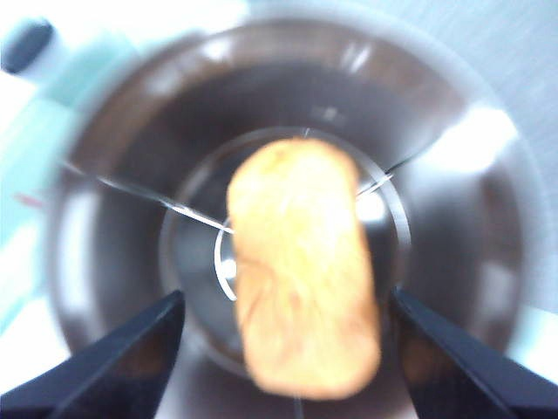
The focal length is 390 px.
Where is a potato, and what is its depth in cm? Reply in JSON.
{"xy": [301, 262], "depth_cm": 12.6}
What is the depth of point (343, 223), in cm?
12.7
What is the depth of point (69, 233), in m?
0.129
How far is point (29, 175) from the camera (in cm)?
16.6
